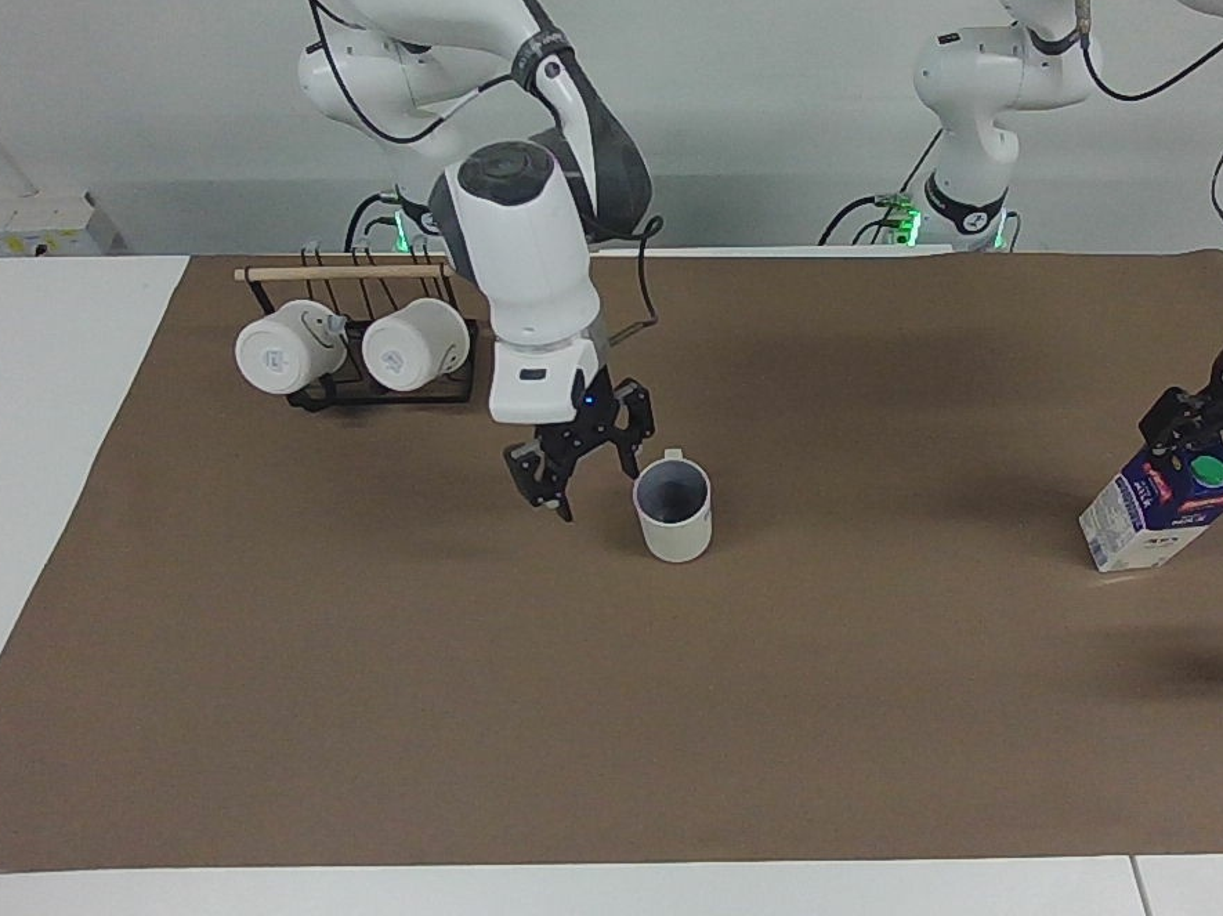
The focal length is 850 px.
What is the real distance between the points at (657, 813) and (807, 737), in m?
0.164
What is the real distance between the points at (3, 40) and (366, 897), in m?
1.697
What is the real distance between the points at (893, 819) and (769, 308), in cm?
66.5
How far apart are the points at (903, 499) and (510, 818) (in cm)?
54.9
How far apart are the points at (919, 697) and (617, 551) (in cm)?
36.1
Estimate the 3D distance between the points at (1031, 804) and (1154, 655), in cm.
22.2
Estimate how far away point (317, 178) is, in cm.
185.6
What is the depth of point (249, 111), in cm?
171.2
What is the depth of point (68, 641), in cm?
88.9
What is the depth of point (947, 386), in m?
1.113
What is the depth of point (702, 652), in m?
0.899
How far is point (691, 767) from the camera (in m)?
0.830
